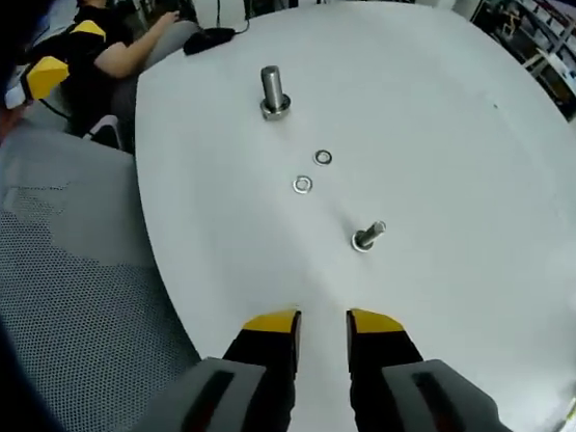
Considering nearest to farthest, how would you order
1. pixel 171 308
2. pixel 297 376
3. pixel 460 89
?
pixel 297 376, pixel 171 308, pixel 460 89

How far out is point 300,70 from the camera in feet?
0.908

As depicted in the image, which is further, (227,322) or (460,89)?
(460,89)

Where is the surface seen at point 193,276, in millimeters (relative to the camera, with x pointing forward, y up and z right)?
(205, -61, -98)

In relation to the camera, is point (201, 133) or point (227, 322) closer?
point (227, 322)

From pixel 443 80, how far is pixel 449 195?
0.240m

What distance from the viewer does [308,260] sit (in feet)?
0.650

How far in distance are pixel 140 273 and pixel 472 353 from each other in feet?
1.309

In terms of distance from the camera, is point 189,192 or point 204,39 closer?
point 189,192

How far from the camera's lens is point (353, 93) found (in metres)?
0.253

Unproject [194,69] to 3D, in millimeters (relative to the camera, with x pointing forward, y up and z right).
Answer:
(313, 268, -183)

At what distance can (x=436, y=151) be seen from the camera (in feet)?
0.712

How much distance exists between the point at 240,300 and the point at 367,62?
378 mm

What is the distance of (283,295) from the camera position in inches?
7.53

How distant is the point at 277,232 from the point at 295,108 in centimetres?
15.7

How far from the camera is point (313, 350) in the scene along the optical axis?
17.3 cm

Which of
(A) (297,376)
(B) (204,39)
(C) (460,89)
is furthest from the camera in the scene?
(B) (204,39)

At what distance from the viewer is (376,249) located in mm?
194

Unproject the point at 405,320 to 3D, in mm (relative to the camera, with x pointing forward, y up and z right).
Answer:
(170, -101, 109)

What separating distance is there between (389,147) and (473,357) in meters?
0.274

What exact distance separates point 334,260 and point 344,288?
2.8 centimetres

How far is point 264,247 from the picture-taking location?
20.6cm

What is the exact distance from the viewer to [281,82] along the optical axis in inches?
10.66
